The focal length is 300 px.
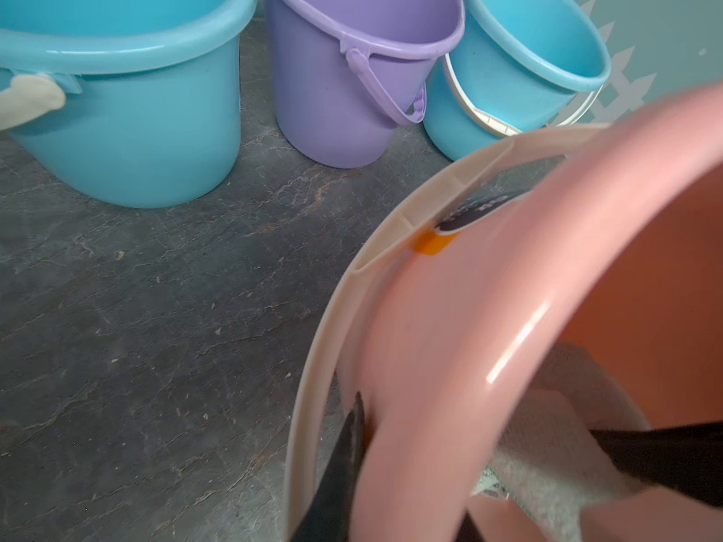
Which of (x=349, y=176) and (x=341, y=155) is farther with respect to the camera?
(x=349, y=176)

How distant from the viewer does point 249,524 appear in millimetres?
253

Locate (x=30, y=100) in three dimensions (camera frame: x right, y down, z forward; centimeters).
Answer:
(-16.4, -8.0, 16.2)

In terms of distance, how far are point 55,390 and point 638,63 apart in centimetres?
87.4

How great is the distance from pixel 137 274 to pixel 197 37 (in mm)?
205

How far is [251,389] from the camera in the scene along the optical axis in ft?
0.94

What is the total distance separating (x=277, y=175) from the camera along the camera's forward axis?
379mm

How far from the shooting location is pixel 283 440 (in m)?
0.28

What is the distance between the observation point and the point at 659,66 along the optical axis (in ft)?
1.52

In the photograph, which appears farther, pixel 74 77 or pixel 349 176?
pixel 349 176

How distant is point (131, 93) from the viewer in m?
0.19

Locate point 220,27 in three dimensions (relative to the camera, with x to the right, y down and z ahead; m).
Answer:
(-0.090, -0.146, 0.198)

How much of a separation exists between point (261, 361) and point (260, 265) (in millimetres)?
93

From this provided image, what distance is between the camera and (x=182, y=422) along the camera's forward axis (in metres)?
0.27

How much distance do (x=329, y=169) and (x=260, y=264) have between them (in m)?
0.15

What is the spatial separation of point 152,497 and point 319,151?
341 millimetres

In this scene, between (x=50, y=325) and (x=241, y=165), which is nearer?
(x=50, y=325)

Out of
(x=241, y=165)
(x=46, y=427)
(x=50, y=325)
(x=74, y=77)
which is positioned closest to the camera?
(x=74, y=77)

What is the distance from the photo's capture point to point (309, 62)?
0.28 m

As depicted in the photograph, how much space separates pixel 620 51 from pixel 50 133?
2.604 ft

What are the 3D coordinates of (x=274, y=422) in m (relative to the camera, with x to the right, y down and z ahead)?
(-0.077, 0.127, 0.282)

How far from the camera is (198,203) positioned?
34.0cm

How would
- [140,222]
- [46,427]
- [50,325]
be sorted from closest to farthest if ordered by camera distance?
1. [46,427]
2. [50,325]
3. [140,222]
